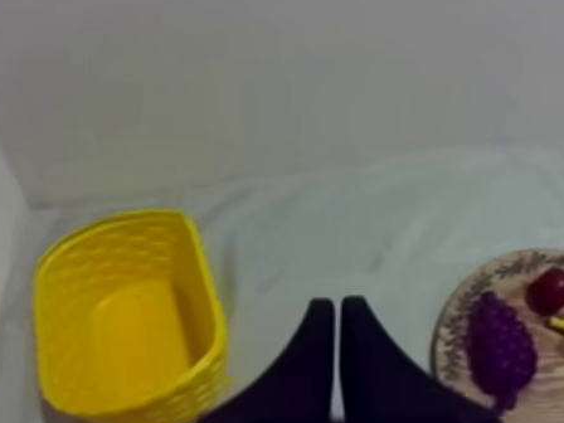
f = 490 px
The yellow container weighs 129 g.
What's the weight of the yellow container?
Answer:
The yellow container weighs 129 g.
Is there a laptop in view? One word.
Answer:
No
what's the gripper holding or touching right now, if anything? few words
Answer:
Nothing that I can see
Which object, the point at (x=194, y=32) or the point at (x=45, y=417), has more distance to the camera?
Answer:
point at (x=194, y=32)
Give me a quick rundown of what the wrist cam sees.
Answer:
A yellow basket sits on the left of a pale, whitish surface, with a plain light wall behind it. On the right, partly cut off, is a round patterned plate or shallow dish holding a dark purple item that looks like a bunch of grapes, a dark red round item and something yellow. Dark gripper fingers stick up from the bottom edge.
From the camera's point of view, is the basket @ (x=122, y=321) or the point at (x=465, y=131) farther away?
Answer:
point at (x=465, y=131)
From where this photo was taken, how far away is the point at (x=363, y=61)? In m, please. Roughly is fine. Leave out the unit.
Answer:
0.64
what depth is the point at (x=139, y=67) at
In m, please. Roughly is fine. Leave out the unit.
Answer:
0.60
